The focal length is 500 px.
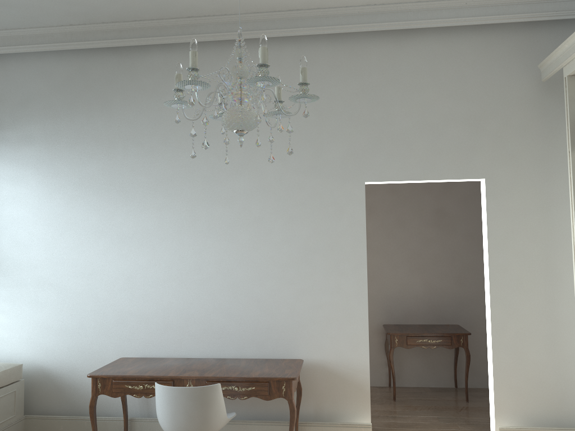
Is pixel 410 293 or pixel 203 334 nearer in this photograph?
pixel 203 334

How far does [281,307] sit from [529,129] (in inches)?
91.7

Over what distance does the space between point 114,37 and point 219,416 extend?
3037mm

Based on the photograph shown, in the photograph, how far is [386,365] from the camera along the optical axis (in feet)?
17.5

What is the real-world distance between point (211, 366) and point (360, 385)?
1.14 m

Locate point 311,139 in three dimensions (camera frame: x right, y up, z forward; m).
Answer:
(0.19, 0.60, 3.94)

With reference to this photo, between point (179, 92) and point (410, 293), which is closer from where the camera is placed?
point (179, 92)

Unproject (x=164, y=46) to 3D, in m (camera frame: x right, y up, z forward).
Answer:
(-1.02, 1.40, 4.13)

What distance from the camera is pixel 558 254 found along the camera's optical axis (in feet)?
12.1

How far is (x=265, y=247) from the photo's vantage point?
12.9 ft

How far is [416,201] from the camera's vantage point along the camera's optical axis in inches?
213

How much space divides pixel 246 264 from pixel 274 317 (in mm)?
471

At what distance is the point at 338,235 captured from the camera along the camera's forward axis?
3871mm

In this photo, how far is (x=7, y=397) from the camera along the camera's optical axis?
3.77 m

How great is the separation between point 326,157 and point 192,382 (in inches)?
75.8

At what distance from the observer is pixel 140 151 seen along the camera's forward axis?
4.09 meters

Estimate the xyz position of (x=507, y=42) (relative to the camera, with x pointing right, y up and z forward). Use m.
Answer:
(1.69, 1.33, 3.82)

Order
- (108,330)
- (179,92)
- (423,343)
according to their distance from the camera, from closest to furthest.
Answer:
(179,92)
(108,330)
(423,343)

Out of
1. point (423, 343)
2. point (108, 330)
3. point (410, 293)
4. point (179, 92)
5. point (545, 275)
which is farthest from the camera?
point (410, 293)

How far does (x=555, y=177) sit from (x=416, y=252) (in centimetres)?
189

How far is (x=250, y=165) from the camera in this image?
157 inches

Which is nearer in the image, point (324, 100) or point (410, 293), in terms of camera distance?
point (324, 100)

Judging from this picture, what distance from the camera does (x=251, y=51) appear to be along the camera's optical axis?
4.04 metres
